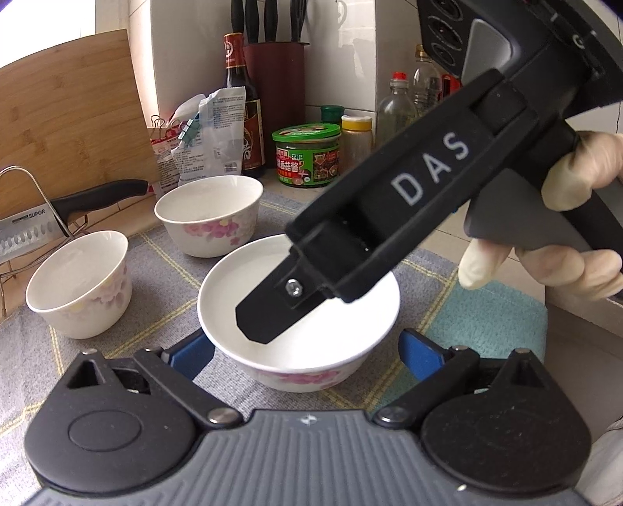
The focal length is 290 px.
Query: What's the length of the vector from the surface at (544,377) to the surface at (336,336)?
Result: It's about 5.1 inches.
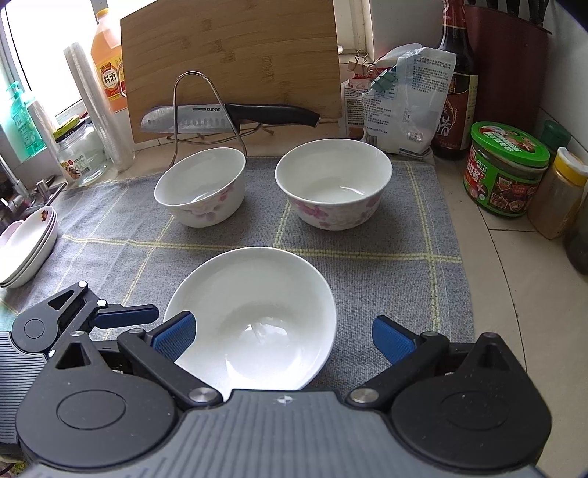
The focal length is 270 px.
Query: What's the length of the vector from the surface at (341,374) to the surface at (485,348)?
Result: It's about 4.8 inches.
